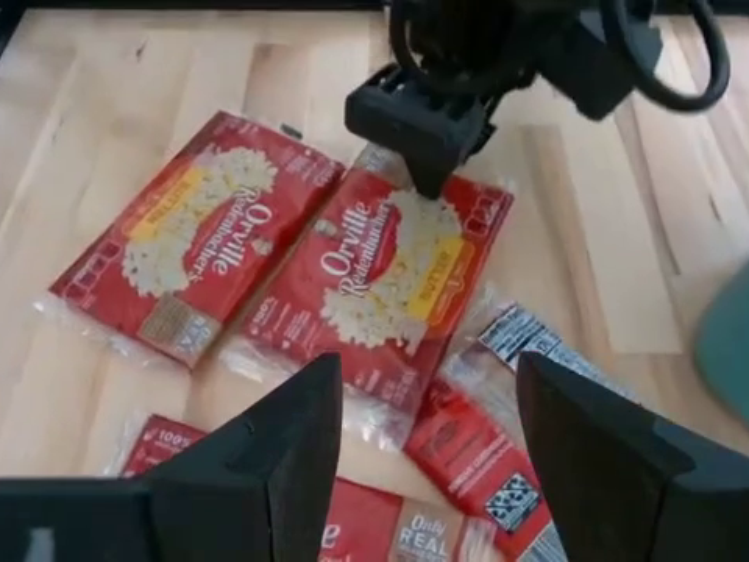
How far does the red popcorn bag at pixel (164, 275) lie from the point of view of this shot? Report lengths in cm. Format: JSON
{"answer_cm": 28.6}
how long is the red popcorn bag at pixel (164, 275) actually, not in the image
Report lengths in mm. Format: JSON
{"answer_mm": 159}
